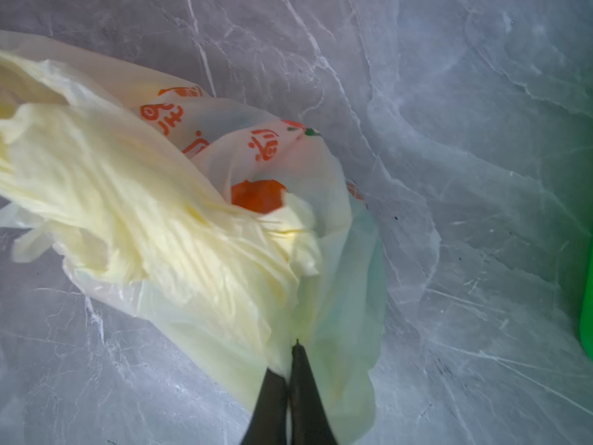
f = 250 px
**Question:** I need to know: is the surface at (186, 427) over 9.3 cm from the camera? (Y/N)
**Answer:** Y

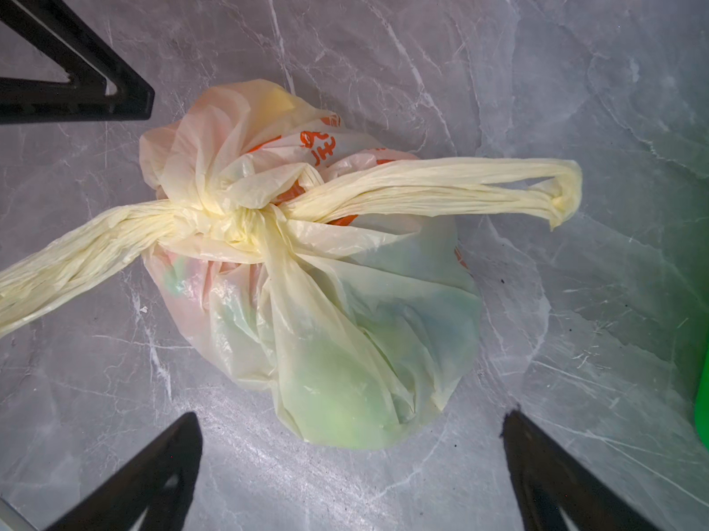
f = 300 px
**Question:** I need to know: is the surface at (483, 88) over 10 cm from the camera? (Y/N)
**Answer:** Y

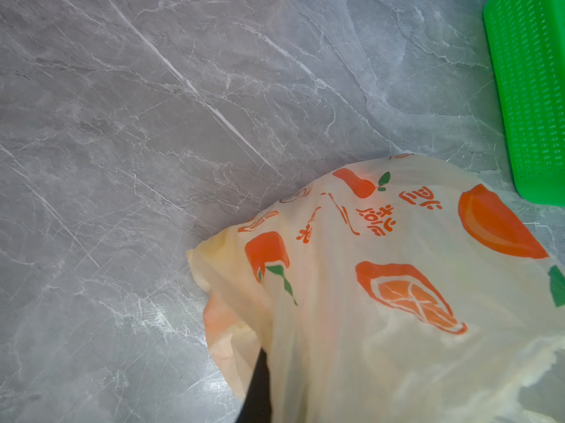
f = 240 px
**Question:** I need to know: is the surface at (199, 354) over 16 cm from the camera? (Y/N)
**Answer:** Y

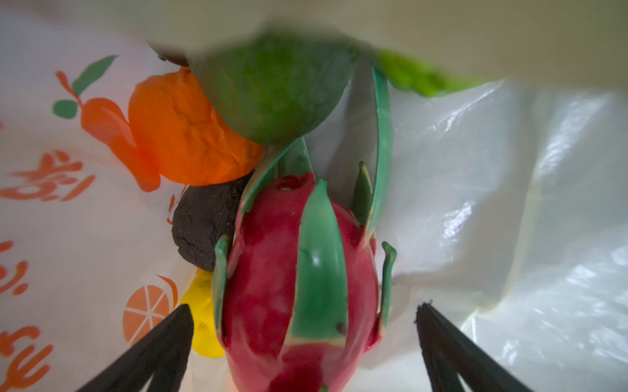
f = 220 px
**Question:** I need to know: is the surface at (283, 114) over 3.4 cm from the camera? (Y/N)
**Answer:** Y

